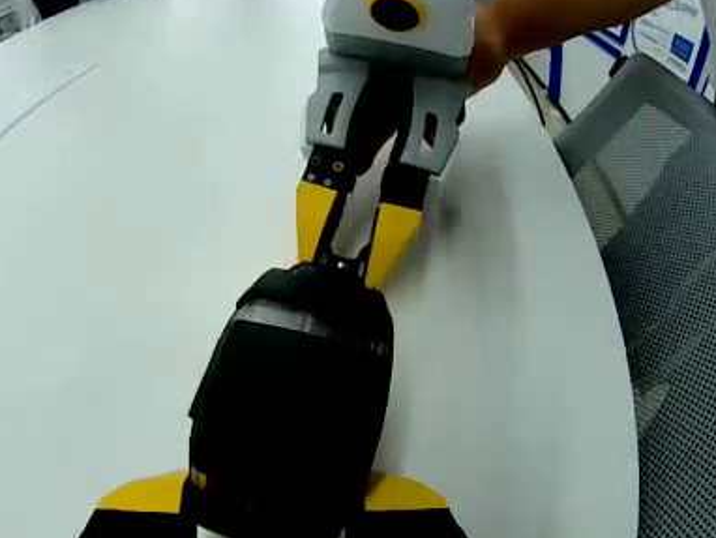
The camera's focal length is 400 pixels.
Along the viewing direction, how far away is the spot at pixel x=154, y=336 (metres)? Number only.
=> 0.169
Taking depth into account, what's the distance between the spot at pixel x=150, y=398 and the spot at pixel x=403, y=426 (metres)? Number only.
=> 0.112
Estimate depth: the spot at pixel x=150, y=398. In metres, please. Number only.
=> 0.149
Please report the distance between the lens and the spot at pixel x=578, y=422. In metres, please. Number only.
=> 0.174
